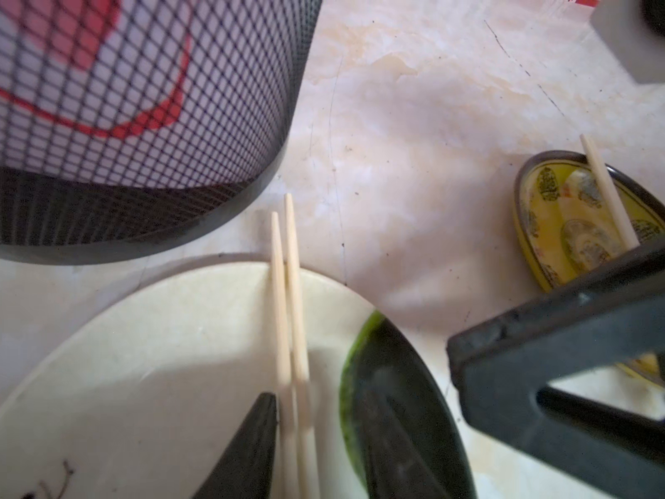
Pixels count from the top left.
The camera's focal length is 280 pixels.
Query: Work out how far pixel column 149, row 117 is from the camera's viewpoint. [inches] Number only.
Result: 2.9
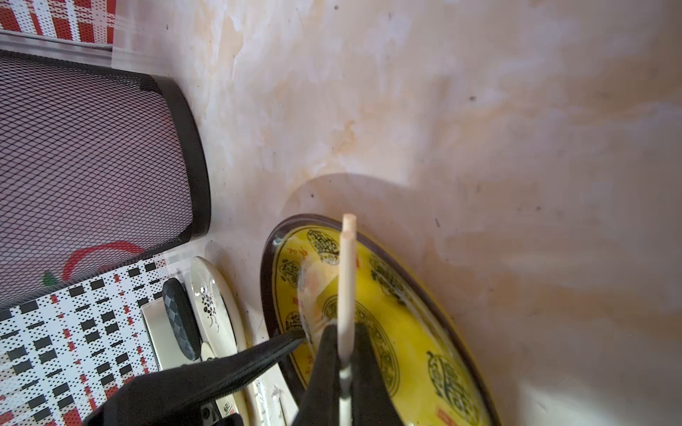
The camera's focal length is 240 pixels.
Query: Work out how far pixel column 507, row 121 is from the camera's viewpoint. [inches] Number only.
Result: 2.7
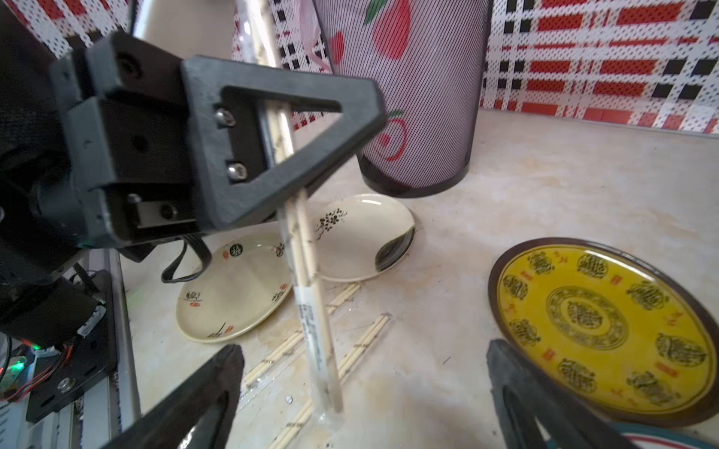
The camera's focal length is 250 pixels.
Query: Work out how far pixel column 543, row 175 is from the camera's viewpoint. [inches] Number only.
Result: 14.7
